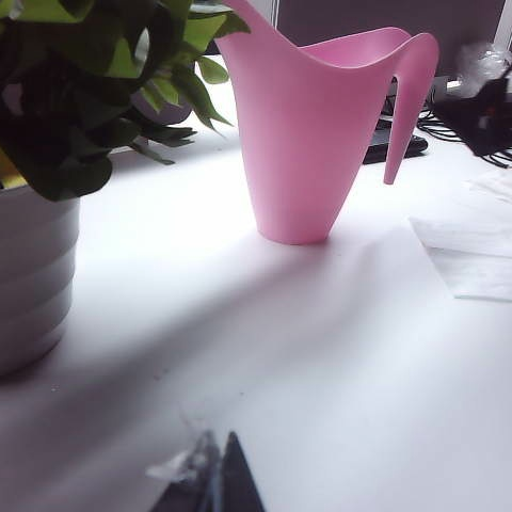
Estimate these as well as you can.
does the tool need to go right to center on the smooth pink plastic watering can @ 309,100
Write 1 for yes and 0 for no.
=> 1
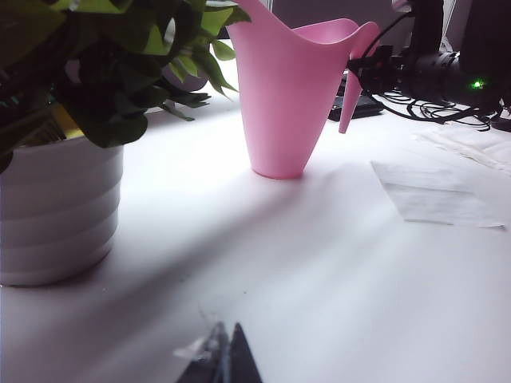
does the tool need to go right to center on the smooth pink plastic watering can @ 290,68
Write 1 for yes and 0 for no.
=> 1
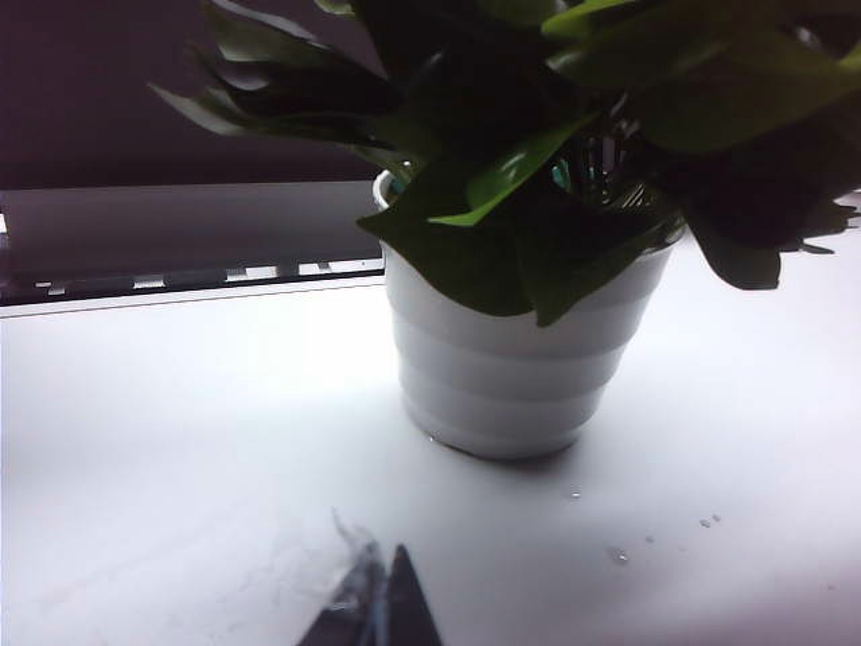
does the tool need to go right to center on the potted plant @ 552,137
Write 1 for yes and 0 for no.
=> 1
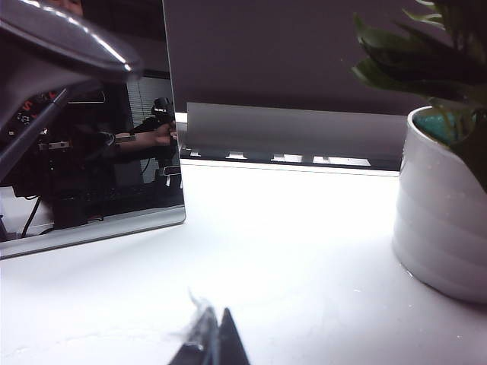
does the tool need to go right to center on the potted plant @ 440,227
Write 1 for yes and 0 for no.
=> 1
